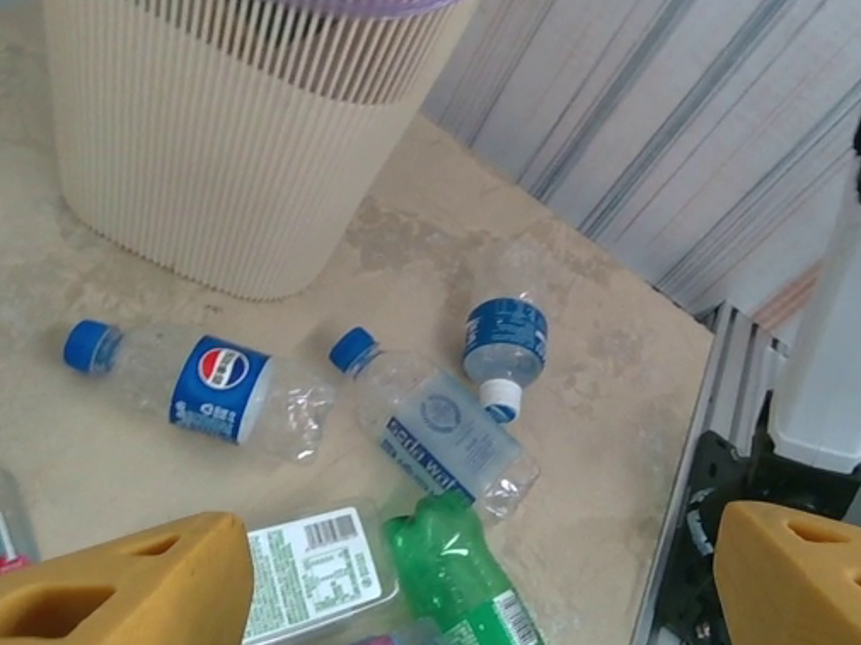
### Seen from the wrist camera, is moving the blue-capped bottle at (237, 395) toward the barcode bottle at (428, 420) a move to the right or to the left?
right

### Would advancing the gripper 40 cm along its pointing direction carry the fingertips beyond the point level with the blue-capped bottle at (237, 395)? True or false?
true

